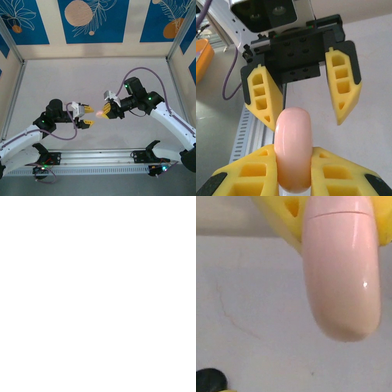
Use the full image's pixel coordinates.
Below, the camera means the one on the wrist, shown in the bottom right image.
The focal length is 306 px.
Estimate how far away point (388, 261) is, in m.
0.60
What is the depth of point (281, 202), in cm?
9.9
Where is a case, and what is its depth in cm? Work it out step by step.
Position in the image: (339, 263)
Opposite edges: (303, 263), (378, 258)
Size in pixels = sqrt((378 - 303)^2 + (263 - 258)^2) = 75 px
True size ≈ 2.0 cm
Depth = focal length * true size / size in pixels = 306 * 2.0 / 75 = 8.2 cm
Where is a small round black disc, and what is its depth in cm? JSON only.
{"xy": [204, 382], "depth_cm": 34.5}
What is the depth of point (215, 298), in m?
0.51
